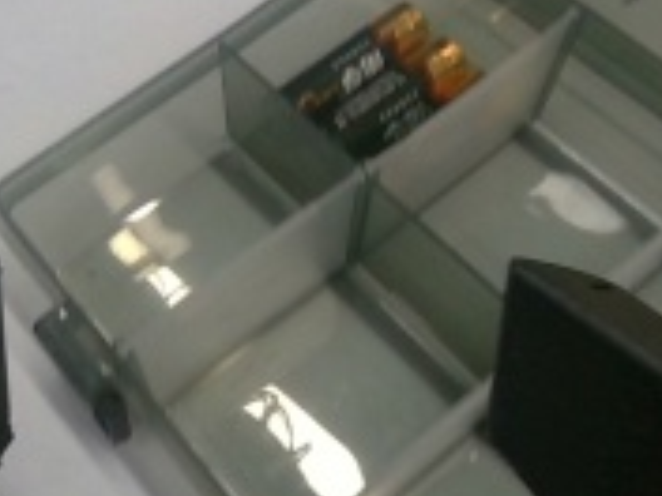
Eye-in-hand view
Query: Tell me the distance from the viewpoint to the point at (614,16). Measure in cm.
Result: Roughly 24.4 centimetres from the viewpoint.
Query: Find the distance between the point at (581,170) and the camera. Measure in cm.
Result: Roughly 22.4 centimetres from the viewpoint.
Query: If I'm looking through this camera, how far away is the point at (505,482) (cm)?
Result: That's 18.6 centimetres.
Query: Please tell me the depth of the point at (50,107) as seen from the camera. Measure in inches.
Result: Around 9.0 inches.
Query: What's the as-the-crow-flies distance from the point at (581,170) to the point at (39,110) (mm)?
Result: Roughly 147 millimetres in a straight line.
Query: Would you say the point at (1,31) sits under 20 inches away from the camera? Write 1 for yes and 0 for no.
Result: 1
